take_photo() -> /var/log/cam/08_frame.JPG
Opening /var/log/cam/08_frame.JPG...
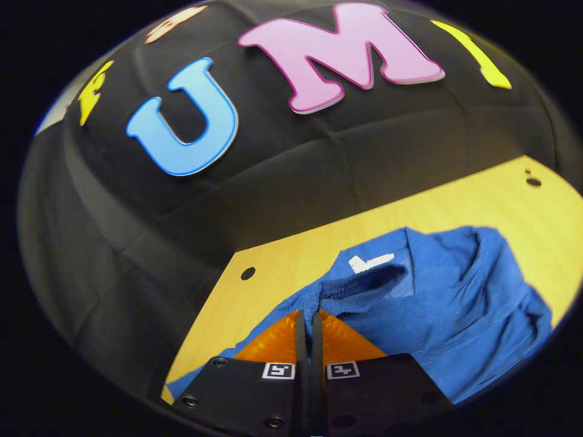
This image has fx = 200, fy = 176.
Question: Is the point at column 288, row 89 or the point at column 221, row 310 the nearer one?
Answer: the point at column 288, row 89

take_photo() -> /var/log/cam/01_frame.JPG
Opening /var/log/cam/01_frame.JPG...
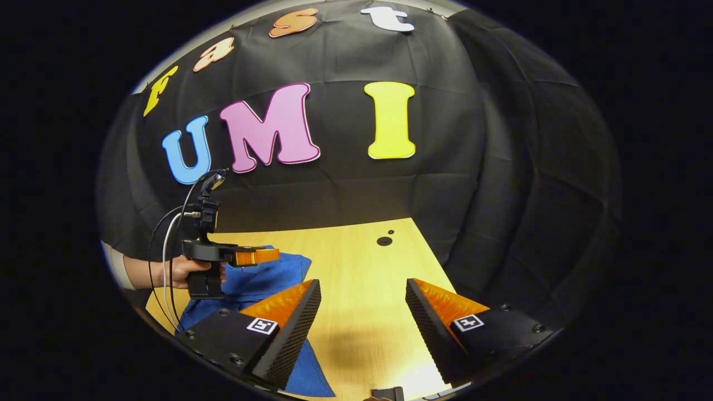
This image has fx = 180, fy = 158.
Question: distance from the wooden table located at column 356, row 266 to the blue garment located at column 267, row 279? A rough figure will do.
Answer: 11 inches

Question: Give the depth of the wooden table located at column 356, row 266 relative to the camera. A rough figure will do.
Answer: 19 inches

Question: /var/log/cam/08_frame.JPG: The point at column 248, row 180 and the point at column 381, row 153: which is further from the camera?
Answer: the point at column 248, row 180

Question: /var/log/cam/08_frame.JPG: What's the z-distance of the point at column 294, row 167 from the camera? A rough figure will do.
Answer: 17 inches

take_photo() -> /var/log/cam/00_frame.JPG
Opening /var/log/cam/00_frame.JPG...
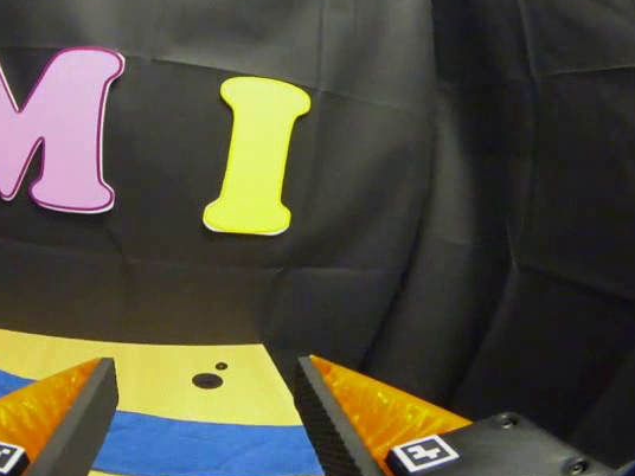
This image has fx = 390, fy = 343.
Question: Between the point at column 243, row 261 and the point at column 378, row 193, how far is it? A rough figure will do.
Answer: 13 inches

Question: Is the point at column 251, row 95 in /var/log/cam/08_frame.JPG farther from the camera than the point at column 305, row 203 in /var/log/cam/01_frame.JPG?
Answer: no

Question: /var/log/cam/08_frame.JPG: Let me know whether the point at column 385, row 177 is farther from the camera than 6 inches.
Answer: yes

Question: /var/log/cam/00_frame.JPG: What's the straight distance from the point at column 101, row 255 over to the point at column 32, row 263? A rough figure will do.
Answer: 5 inches

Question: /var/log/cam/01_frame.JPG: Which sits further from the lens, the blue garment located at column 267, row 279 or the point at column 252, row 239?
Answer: the point at column 252, row 239

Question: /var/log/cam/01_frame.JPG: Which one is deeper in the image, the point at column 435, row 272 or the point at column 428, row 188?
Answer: the point at column 428, row 188

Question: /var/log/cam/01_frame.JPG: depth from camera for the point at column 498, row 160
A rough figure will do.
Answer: 20 inches

